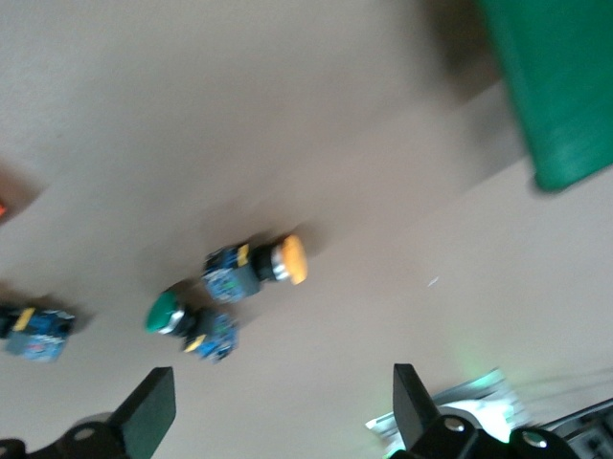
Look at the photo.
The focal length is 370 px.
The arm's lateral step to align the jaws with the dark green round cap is 0.119 metres left.
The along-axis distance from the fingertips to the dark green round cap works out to 0.149 metres.
